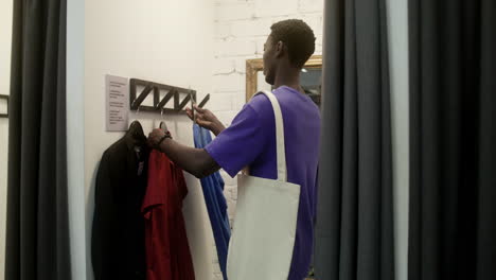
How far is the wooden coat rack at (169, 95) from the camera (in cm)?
154.3
